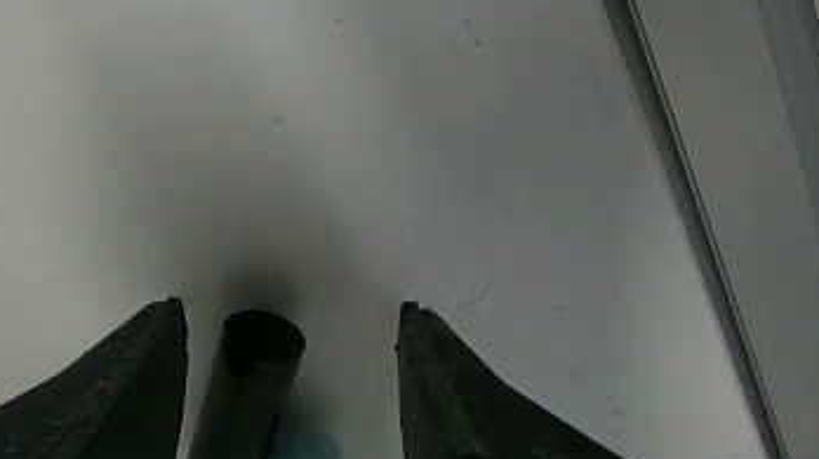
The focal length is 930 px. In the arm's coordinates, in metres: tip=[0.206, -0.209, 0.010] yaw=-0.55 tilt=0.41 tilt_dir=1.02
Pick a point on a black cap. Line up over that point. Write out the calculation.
Black cap: pixel (260, 354)
Going straight down, the gripper lands at: (293, 294)
Gap right in the picture ~ -0.005 m
Gap up in the picture ~ -0.005 m
Picture right, in the arm's axes = (cos(yaw), sin(yaw)) = (cos(-0.55), sin(-0.55)) = (0.853, -0.523)
Picture up, in the arm's axes = (-sin(yaw), cos(yaw)) = (0.523, 0.853)
Move = gap right * picture right + gap up * picture up = -0.005 * (0.853, -0.523) + (-0.005) * (0.523, 0.853) = (-0.007, -0.002) m
Goal = tip + move = (0.206, -0.209) + (-0.007, -0.002) = (0.199, -0.211) m
Length of the move = sqrt((-0.007)**2 + (-0.002)**2) = 0.007 m
Lined up to begin with (within 0.02 m)? 0.007 < 0.02, so yes
